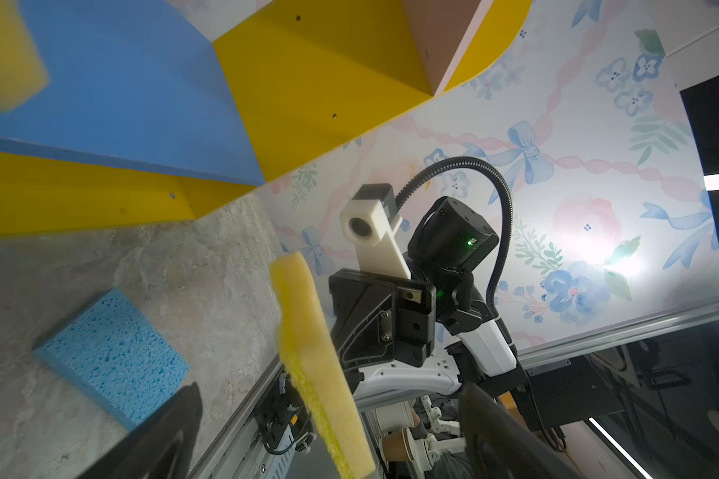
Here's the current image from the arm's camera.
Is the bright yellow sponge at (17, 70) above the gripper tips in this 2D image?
Yes.
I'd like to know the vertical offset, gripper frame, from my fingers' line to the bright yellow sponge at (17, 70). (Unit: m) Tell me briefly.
0.099 m up in the wrist view.
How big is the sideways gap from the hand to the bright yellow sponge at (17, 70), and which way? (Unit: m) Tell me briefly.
0.129 m left, roughly.
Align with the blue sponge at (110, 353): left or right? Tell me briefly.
Left, as far as I can tell.
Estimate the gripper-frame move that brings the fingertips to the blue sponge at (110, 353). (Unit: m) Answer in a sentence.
The gripper should go 0.202 m left, 0.108 m down and 0.122 m forward.
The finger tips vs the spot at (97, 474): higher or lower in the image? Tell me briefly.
The finger tips are higher in the image.
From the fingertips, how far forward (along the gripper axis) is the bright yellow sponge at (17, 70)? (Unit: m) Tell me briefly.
Something like 0.072 m.
